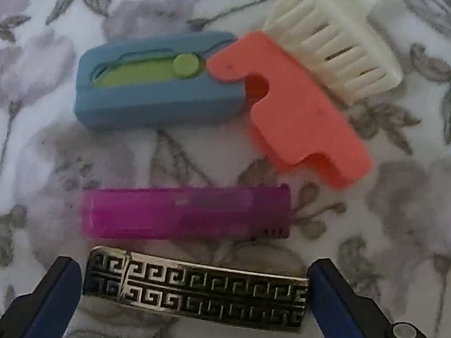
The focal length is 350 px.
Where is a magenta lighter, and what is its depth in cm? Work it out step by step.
Location: (185, 213)
Edge pixels: (81, 218), (294, 213)
Span in the image = sqrt((294 - 81)**2 + (218 - 213)**2) = 213 px
Real span ~ 8.2 cm
Distance from the camera = focal length * real span / span in the image = 350 * 8.2 / 213 = 13.5 cm
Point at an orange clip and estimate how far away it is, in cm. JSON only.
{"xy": [291, 118], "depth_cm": 11.7}
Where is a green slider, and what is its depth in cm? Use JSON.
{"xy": [157, 75], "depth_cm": 13.2}
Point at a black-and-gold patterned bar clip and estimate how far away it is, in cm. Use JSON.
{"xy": [196, 296], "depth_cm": 11.7}
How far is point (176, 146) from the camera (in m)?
0.141
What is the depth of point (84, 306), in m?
0.130
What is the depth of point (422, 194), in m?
0.121
